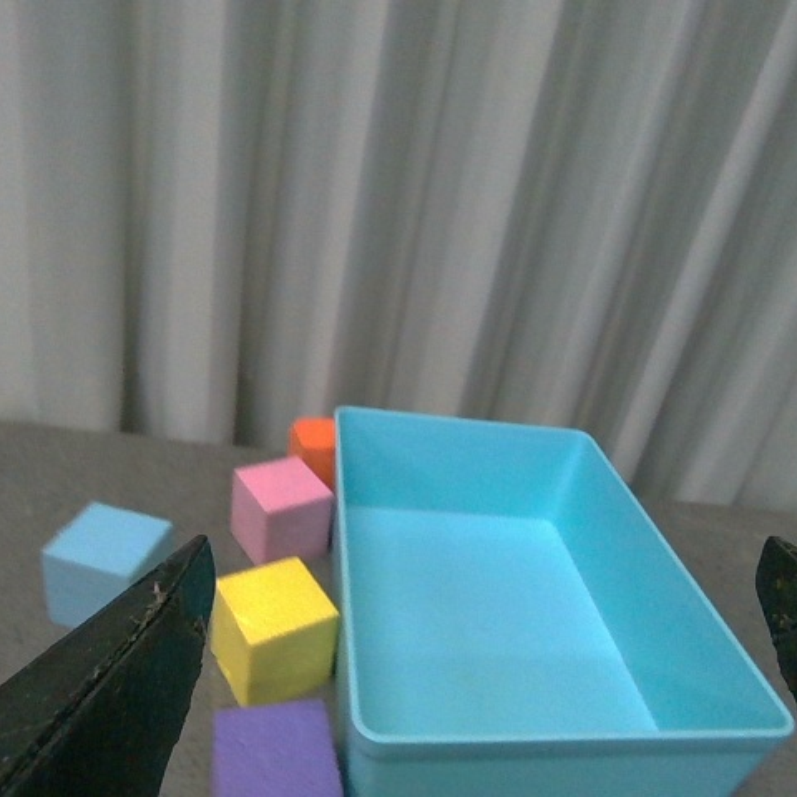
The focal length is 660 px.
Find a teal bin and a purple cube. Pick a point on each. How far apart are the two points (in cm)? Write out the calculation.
Teal bin: pixel (535, 648), depth ≈ 49.8 cm
Purple cube: pixel (273, 751), depth ≈ 31.6 cm
Offset across the image ≈ 15.9 cm
Depth offset = 49.8 − 31.6 = 18.2 cm
Straight-line distance = √(offset across the image² + depth offset²) = √(15.9² + 18.2²) = 24.2 cm
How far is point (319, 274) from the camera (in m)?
0.641
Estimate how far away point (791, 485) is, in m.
0.764
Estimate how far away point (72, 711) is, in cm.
6.6
